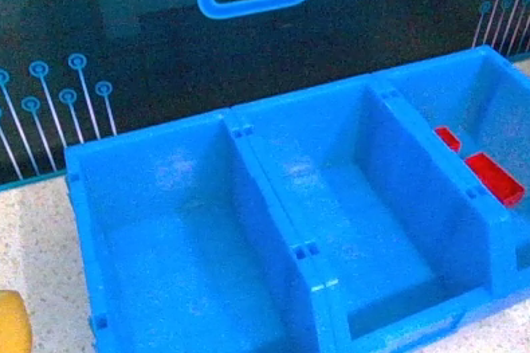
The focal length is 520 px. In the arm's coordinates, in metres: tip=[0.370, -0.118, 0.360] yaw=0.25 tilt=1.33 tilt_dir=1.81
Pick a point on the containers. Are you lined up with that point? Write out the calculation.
Containers: at (320, 278)
Where the gripper would land, going straight down: below the picture
Gap right in the picture ≈ 0.035 m
Gap up in the picture ≈ 0.159 m
Picture right, in the arm's axes = (cos(yaw), sin(yaw)) = (cos(0.25), sin(0.25)) = (0.969, 0.247)
Picture up, in the arm's axes = (-sin(yaw), cos(yaw)) = (-0.247, 0.969)
Move = gap right * picture right + gap up * picture up = 0.035 * (0.969, 0.247) + 0.159 * (-0.247, 0.969) = (-0.005, 0.163) m
New position = tip + move = (0.370, -0.118) + (-0.005, 0.163) = (0.365, 0.045) m
Length of the move = sqrt((-0.005)^2 + 0.163^2) = 0.163 m
Lined up (within 0.02 m)? 0.163 >= 0.02, so no
